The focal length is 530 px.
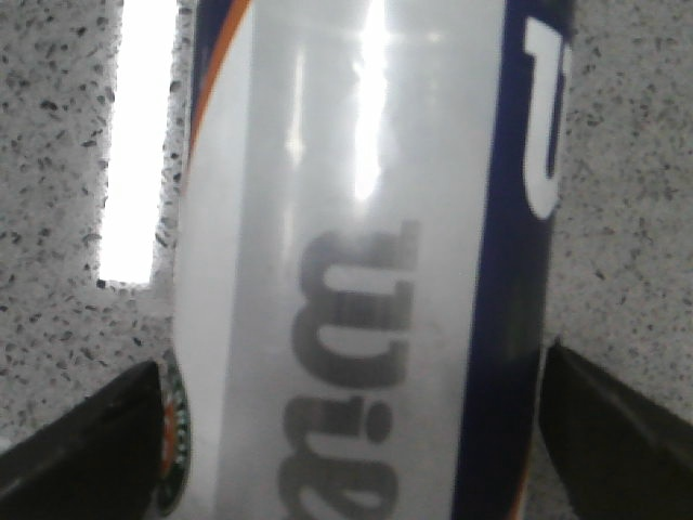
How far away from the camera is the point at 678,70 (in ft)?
0.54

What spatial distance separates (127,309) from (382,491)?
90 millimetres

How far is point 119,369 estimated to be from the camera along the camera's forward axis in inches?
5.51

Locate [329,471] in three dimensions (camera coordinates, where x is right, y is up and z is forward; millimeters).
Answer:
(-2, -32, 76)

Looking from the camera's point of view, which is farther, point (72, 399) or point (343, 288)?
point (72, 399)

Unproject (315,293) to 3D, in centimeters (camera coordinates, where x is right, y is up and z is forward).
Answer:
(-0.4, -0.6, 7.4)

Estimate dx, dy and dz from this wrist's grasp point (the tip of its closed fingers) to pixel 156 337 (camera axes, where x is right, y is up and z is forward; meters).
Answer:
(-0.052, 0.008, 0.025)

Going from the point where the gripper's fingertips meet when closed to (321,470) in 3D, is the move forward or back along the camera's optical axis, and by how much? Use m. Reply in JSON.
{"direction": "back", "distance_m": 0.041}

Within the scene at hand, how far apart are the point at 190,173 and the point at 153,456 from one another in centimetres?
5.7

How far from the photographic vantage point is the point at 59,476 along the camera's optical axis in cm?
7.4

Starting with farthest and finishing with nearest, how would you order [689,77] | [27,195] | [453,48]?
1. [689,77]
2. [27,195]
3. [453,48]

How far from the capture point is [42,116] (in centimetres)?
13.4

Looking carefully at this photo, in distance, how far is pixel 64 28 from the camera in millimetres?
133

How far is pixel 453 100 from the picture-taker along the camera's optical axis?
73 mm

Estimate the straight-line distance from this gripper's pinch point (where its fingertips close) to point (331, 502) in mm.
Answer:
41

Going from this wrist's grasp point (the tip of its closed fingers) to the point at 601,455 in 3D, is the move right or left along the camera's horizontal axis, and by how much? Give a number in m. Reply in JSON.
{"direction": "right", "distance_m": 0.040}

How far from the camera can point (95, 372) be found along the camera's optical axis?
0.456ft

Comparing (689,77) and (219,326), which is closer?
(219,326)

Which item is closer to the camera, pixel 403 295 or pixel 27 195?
pixel 403 295

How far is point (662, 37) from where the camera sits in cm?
16.2

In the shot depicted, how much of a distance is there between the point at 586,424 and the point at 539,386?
0.063ft

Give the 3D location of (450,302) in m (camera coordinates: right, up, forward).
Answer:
(0.015, -0.008, 0.076)

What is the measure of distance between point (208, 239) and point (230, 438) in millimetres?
29

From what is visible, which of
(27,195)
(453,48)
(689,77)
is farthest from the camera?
(689,77)

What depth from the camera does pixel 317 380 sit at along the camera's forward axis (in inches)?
2.94

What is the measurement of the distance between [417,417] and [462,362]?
0.034ft
